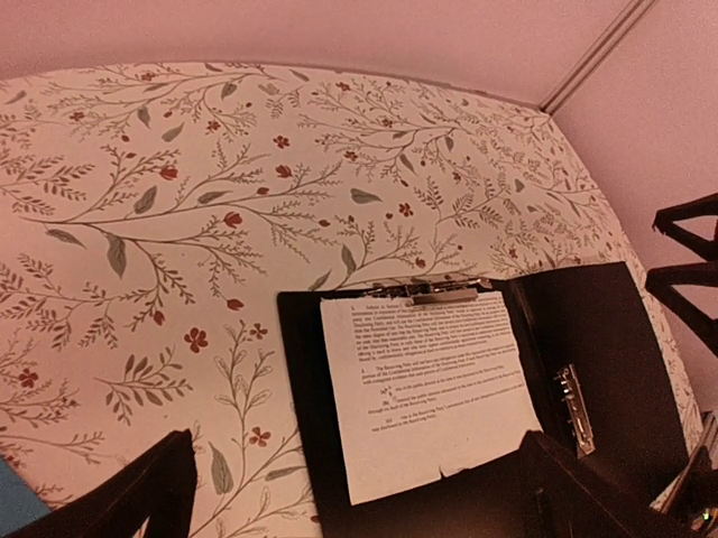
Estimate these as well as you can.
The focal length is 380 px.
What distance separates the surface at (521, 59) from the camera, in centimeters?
58.2 cm from the camera.
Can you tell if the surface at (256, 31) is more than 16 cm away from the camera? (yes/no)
yes
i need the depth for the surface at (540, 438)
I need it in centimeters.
I'd say 8.4 cm.
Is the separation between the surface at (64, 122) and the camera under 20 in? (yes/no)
yes
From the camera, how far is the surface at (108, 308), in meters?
0.230 m, roughly.
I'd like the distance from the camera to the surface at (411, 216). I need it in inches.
Its depth is about 15.0 in.
